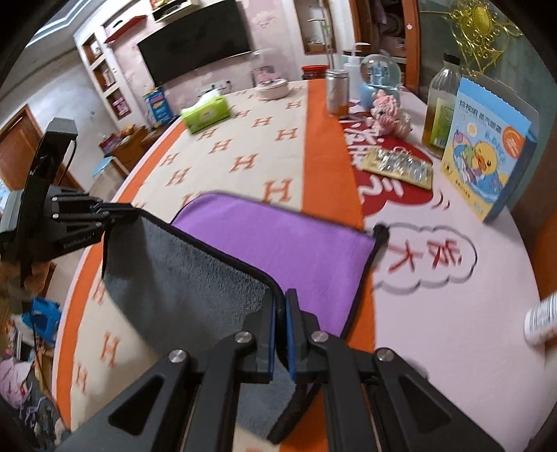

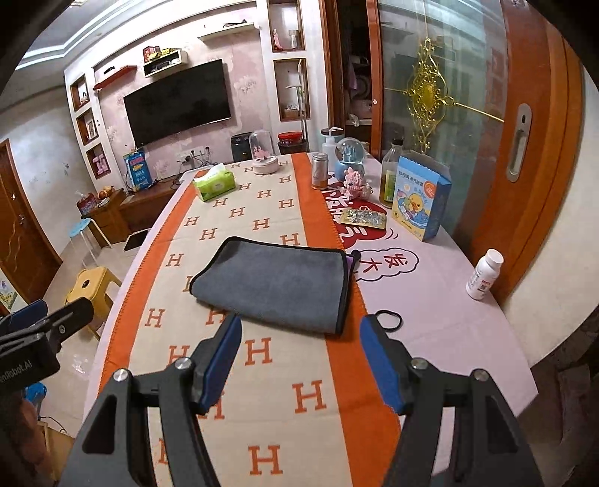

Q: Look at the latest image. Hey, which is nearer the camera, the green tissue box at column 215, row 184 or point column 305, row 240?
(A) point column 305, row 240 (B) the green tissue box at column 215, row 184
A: A
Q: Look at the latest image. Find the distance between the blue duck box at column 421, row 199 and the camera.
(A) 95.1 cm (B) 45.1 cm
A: B
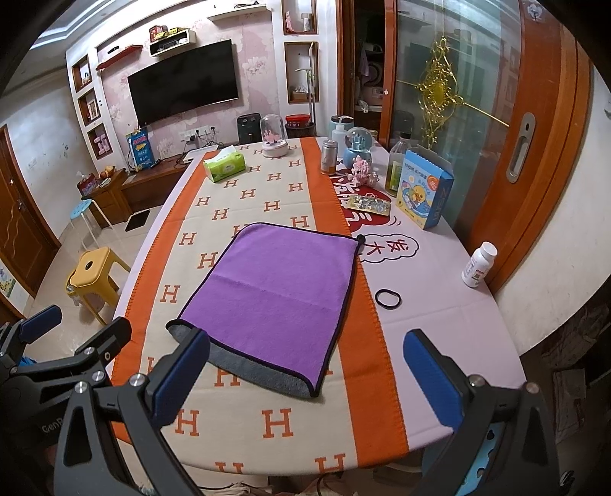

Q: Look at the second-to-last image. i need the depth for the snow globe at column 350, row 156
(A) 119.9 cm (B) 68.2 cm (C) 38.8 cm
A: B
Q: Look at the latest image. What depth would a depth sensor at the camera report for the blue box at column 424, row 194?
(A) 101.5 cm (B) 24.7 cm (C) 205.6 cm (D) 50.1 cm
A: D
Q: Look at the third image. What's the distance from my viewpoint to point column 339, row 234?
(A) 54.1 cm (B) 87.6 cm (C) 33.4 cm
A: A
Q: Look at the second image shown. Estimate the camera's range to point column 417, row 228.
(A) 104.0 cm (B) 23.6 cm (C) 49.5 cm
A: C
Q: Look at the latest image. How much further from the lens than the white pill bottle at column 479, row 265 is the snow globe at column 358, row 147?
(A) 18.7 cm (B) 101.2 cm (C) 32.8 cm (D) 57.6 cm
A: C
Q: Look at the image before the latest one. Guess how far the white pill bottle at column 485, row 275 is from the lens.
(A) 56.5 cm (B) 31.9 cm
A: B
